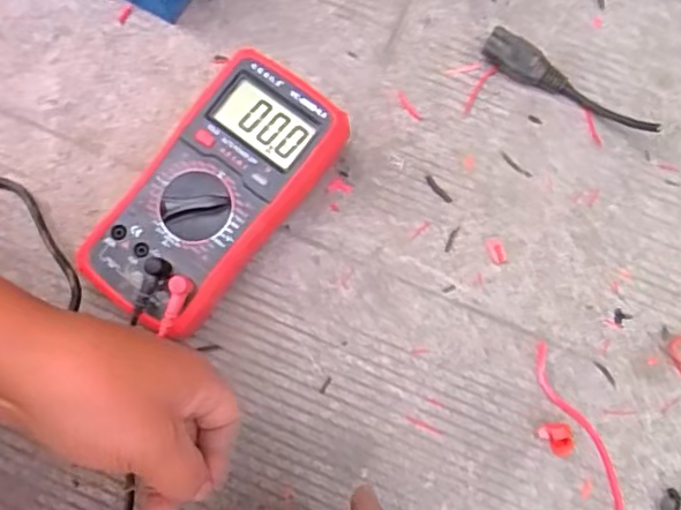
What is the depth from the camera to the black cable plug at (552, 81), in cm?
49.0
